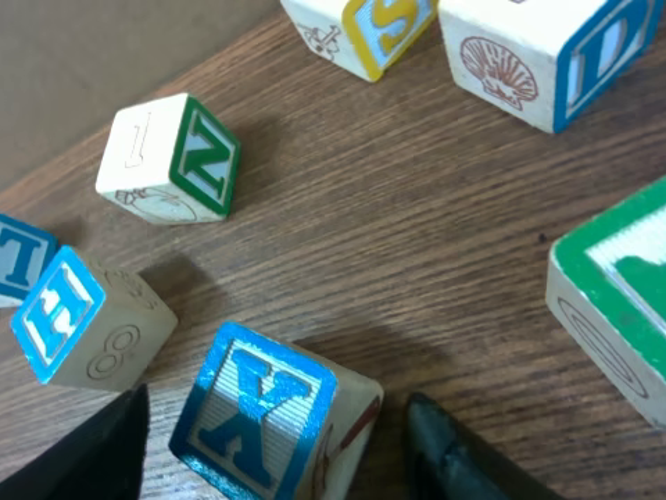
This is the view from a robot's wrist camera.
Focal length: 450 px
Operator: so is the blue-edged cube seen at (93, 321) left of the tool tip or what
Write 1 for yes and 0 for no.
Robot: 1
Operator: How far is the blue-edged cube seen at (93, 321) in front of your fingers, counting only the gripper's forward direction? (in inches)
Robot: Approx. 1.1 in.
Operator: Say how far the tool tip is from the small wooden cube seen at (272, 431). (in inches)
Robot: roughly 0.5 in
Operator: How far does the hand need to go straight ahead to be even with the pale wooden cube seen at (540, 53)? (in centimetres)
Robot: Close to 2.2 cm.
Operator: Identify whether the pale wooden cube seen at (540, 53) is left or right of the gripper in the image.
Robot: Right, I think.
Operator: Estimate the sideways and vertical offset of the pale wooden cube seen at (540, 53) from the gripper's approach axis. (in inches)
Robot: You'd move 2.0 in right and 2.7 in up.
